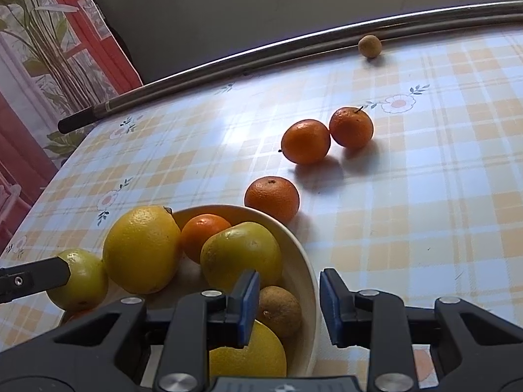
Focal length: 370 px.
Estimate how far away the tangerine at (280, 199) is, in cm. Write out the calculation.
Physical span ≈ 3.7 cm
Edges: (249, 185), (299, 208)
Span in pixels = √((299 − 249)² + (208 − 185)²) = 55 px
Distance from the camera = focal length × physical span ÷ span in pixels = 370 × 3.7 ÷ 55 = 24.9 cm
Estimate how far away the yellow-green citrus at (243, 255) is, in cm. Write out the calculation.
Physical span ≈ 4.6 cm
Edges: (199, 262), (280, 250)
Span in pixels = √((280 − 199)² + (262 − 250)²) = 82 px
Distance from the camera = focal length × physical span ÷ span in pixels = 370 × 4.6 ÷ 82 = 20.8 cm
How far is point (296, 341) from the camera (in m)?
0.177
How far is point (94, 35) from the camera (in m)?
0.885
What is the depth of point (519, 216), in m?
0.189
